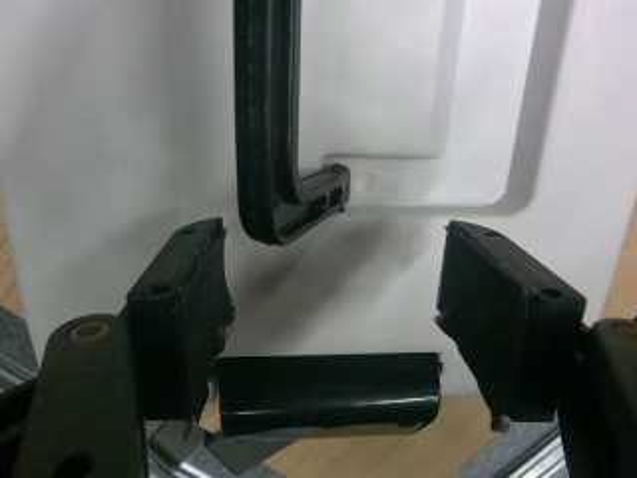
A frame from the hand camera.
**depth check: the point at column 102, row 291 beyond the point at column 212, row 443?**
no

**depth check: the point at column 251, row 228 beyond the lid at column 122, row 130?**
no

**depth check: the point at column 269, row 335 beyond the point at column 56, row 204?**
yes

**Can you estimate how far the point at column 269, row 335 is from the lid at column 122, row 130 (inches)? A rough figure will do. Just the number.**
3

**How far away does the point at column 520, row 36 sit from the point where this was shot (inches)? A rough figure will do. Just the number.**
5

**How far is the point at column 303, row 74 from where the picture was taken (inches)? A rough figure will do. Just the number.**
4

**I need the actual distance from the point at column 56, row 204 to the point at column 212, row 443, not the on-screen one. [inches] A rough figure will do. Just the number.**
4

